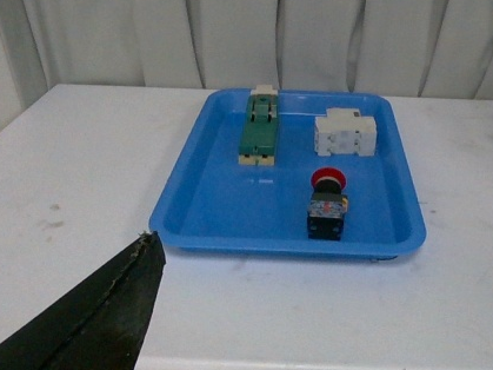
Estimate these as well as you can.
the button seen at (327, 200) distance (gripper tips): 369 millimetres
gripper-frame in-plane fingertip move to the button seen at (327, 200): 16 millimetres to the right / 217 millimetres down
